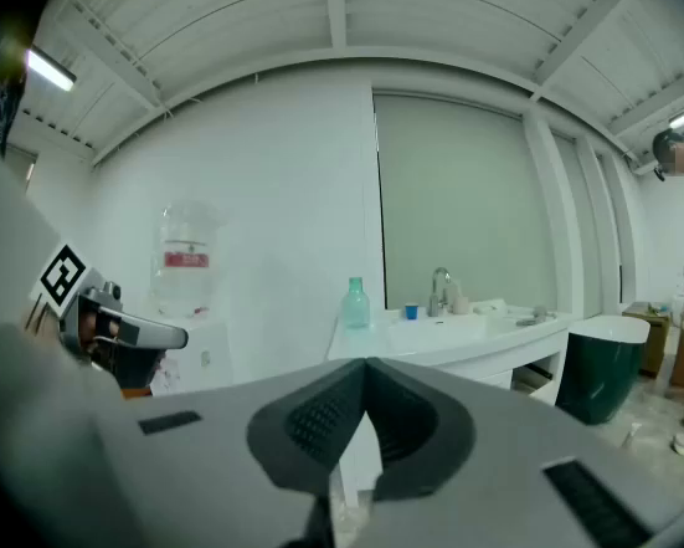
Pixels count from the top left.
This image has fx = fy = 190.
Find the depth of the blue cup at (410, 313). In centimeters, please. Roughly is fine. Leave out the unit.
89
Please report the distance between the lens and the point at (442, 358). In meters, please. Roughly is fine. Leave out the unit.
0.47
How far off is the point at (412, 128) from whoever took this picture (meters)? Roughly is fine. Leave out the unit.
1.13
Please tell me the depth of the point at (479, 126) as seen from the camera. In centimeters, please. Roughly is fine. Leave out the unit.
107
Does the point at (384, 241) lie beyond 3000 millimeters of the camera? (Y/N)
N
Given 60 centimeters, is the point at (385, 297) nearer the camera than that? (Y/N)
N
